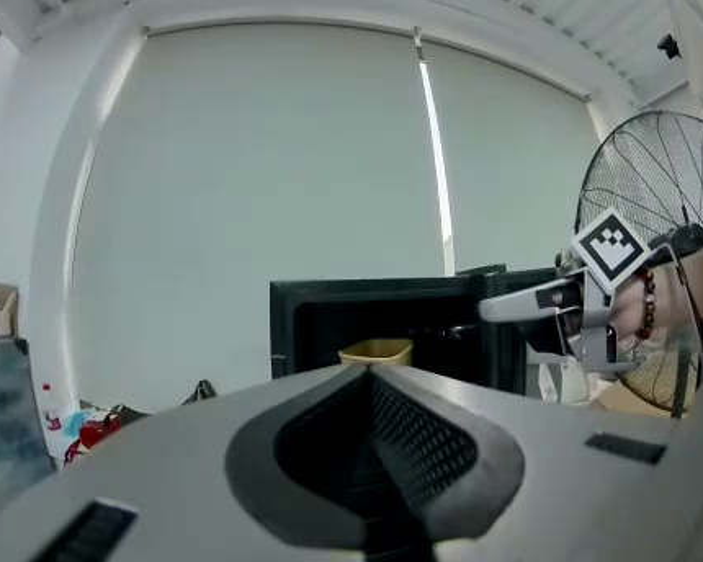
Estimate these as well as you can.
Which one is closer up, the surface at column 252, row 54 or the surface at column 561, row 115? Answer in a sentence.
In the comparison between the surface at column 252, row 54 and the surface at column 561, row 115, the closer to the camera is the surface at column 252, row 54.
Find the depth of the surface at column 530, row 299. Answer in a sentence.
Judging by eye, the surface at column 530, row 299 is 22 cm from the camera.
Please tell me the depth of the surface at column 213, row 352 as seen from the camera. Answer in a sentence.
The surface at column 213, row 352 lies at roughly 88 cm from the camera.
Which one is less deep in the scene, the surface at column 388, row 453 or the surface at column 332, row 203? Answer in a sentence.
Of the surface at column 388, row 453 and the surface at column 332, row 203, the lower depth value goes to the surface at column 388, row 453.
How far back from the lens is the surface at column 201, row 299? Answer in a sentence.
The distance from the camera to the surface at column 201, row 299 comes out to 88 cm.
